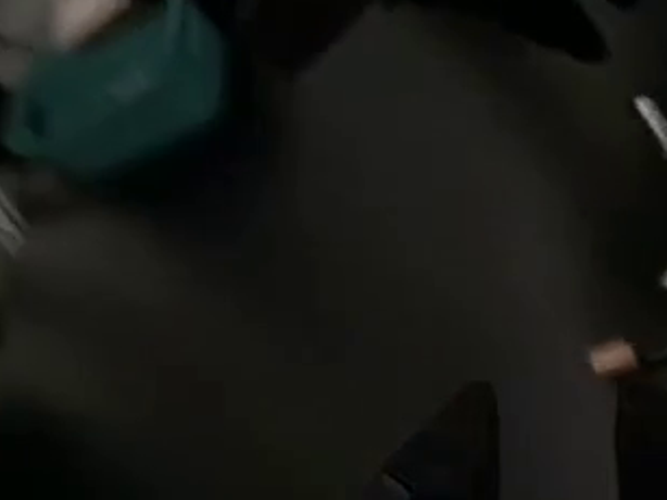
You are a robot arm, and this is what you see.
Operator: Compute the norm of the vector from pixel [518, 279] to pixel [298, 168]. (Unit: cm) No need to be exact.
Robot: 17 cm.
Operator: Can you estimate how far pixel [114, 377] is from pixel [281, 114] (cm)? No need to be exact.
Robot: 19 cm.
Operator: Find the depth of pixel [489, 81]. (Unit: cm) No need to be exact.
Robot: 37 cm.
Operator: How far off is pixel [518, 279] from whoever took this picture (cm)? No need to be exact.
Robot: 31 cm.
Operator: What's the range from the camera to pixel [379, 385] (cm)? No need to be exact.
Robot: 33 cm.
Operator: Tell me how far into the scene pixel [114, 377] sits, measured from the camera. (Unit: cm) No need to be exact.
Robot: 46 cm.
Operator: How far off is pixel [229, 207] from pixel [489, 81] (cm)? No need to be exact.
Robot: 18 cm.
